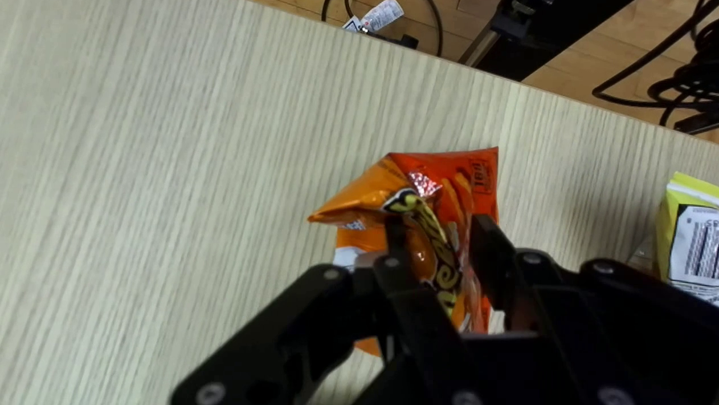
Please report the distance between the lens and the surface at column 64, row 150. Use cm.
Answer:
21.1 cm
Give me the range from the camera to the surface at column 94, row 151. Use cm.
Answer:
21.2 cm
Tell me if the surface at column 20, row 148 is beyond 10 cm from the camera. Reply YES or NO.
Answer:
YES
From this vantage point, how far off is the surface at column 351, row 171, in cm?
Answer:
22.0 cm
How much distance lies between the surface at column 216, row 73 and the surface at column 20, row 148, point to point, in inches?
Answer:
4.1 in
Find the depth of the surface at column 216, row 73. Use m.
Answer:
0.217 m
